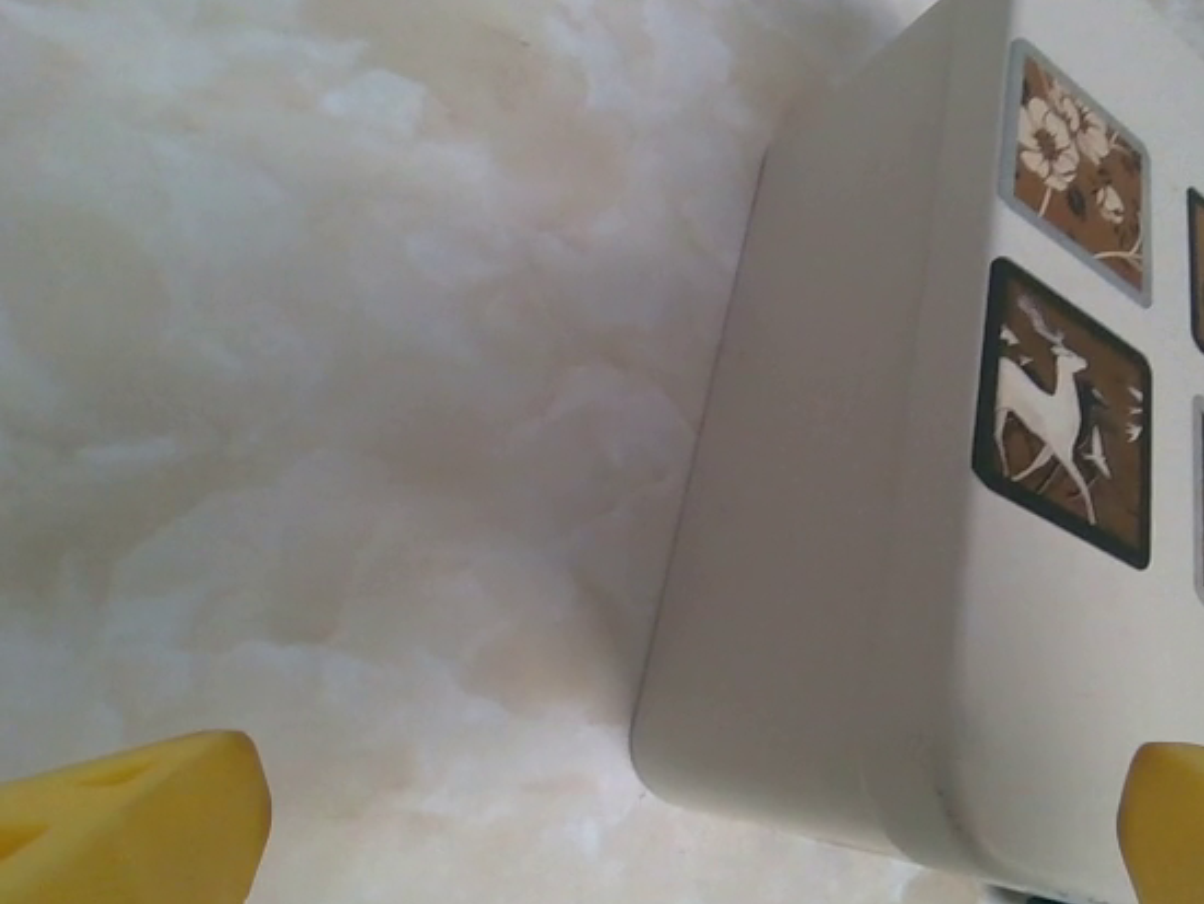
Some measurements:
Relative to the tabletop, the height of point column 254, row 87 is 0 mm.
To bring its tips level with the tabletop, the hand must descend 74 mm.
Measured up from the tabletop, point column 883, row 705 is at 73 mm.
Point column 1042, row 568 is 84 mm above the tabletop.
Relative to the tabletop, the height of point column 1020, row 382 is 84 mm.
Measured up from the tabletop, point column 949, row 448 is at 81 mm.
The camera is 158 mm above the tabletop.
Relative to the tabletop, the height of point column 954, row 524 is 81 mm.
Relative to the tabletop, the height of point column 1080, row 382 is 84 mm.
